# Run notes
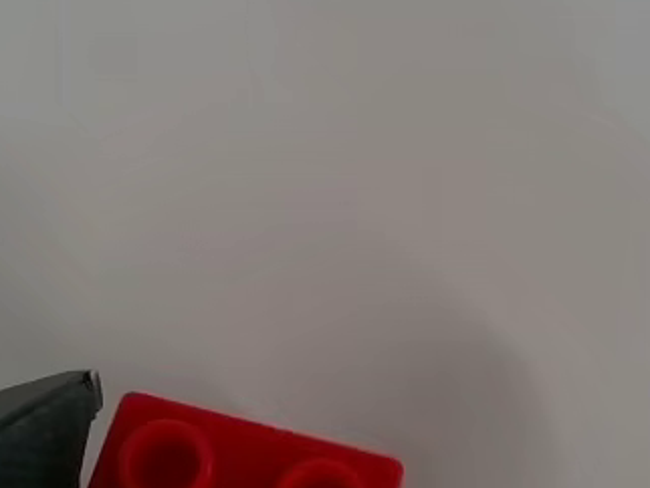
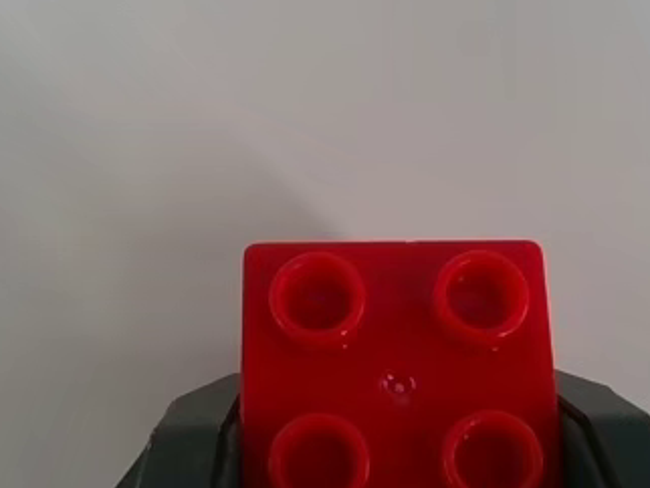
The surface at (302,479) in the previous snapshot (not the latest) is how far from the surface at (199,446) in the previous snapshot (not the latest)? Roughly 0.012 m in a straight line.
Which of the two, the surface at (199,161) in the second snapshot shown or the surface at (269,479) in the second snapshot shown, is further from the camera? Farther: the surface at (199,161) in the second snapshot shown
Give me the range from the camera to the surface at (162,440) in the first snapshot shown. The surface at (162,440) in the first snapshot shown sits about 0.087 m away.
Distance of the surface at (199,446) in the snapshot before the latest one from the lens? It's 0.085 m away.
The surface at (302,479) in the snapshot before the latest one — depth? It's about 0.084 m away.
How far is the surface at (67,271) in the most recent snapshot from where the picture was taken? Approximately 0.121 m.
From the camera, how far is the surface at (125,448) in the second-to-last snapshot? The camera is 0.085 m from the surface at (125,448) in the second-to-last snapshot.
